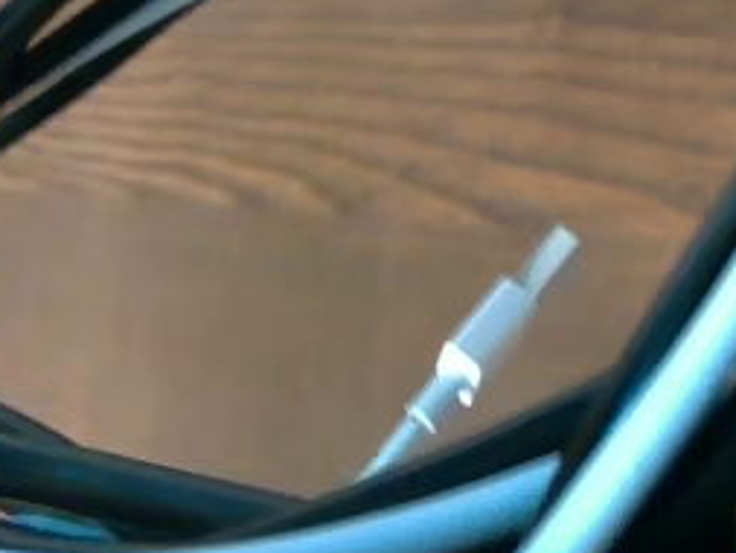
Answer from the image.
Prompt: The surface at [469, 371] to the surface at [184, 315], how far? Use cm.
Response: roughly 16.4 centimeters

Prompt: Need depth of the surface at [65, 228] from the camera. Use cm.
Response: roughly 49.9 centimeters

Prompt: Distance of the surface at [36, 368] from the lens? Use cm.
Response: roughly 50.4 centimeters

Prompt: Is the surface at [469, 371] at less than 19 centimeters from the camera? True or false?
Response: false

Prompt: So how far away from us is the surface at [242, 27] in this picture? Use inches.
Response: roughly 16.4 inches

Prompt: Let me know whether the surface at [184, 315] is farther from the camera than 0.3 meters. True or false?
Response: true

